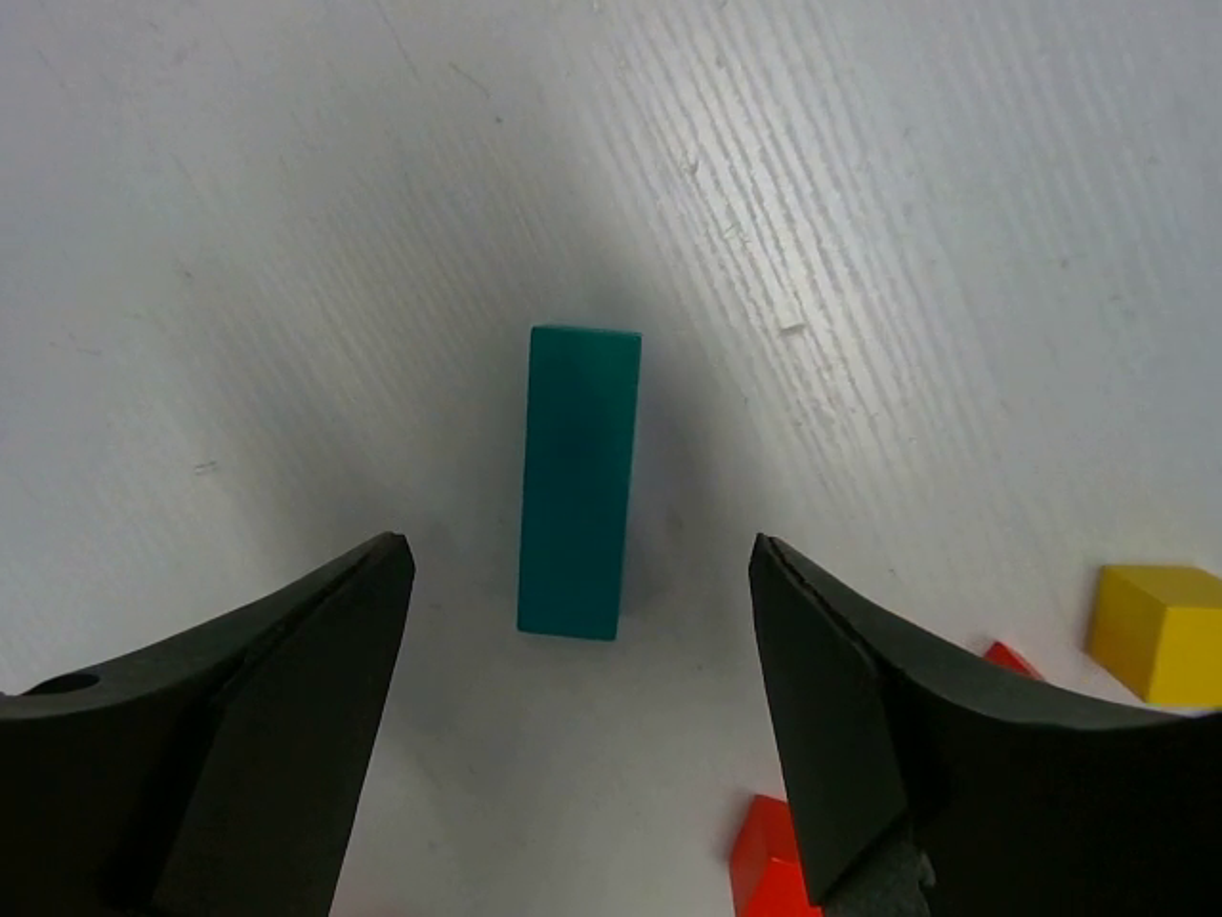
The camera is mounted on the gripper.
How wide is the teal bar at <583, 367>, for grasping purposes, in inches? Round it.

1 inch

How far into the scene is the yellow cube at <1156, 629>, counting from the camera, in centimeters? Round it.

17 centimeters

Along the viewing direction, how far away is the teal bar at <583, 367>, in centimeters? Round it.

17 centimeters

